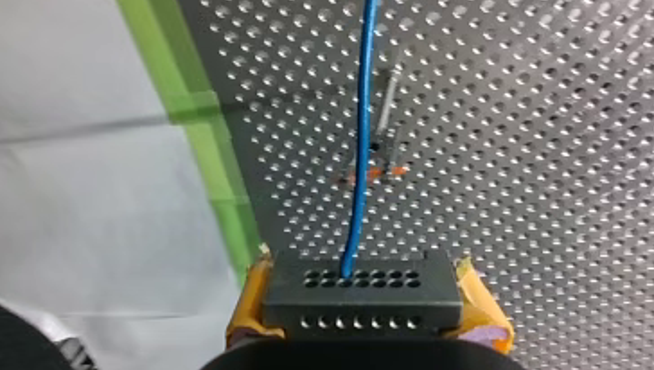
- At what distance from the camera does pixel <539, 85> appear? [cm]
= 42.3
- the depth at the slim metal post at <390, 92>? [cm]
= 42.7
- distance camera pixel <651, 76>
[cm]
= 40.1
- From the camera's point of view, how much farther is pixel <633, 306> than pixel <426, 38>? [cm]
= 8.9
- Depth estimate for the perforated metal table at <552, 157>, please. [cm]
= 44.7
- From where this photo was taken, how far away is pixel <60, 342>? [cm]
= 72.7
- If I drew a straight line from pixel <651, 76> to pixel <85, 115>, how long would it be? [cm]
= 48.1
- What distance separates the perforated metal table at <552, 157> from the slim metal post at <390, 92>? [cm]
= 14.8
